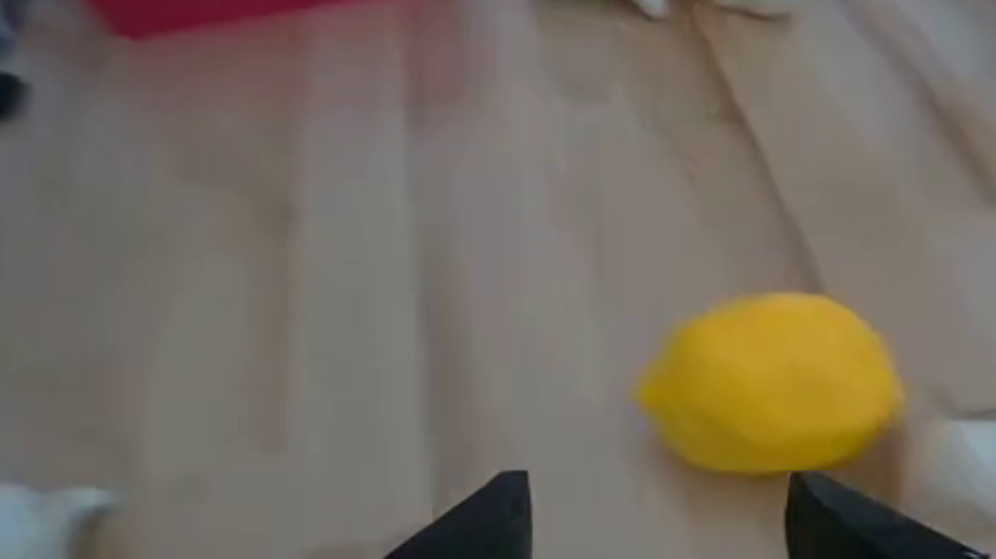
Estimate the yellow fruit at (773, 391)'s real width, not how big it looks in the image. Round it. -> around 5 centimetres
